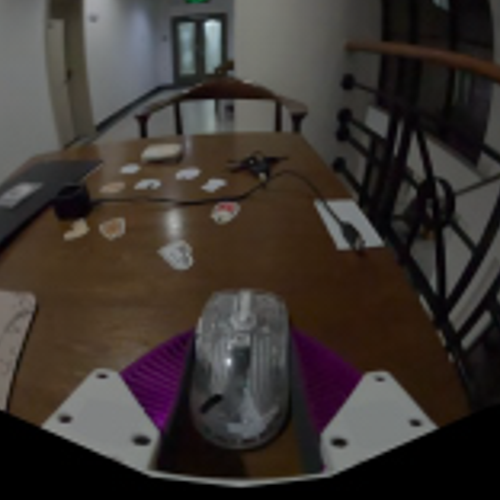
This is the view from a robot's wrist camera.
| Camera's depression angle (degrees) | 40 |
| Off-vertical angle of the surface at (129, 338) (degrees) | 90 |
